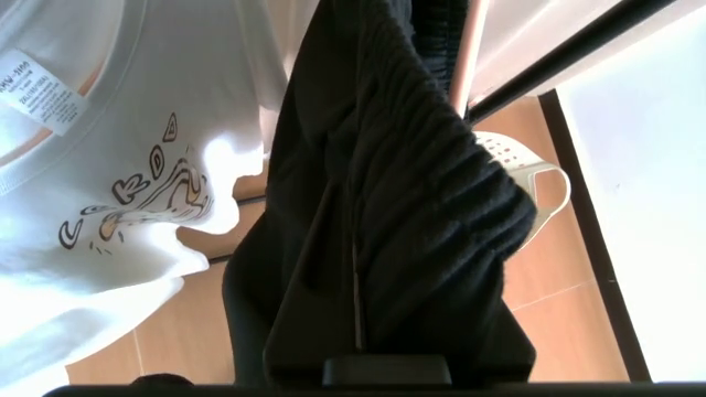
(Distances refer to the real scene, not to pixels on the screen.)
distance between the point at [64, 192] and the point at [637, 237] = 1.495 meters
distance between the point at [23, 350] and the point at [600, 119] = 1.464 meters
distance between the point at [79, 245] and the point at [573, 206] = 1.549 meters
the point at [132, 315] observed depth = 0.553 meters
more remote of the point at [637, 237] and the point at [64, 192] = The point at [637, 237]
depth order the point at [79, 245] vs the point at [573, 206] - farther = The point at [573, 206]
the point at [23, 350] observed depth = 0.309 meters
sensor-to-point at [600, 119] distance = 1.181 meters
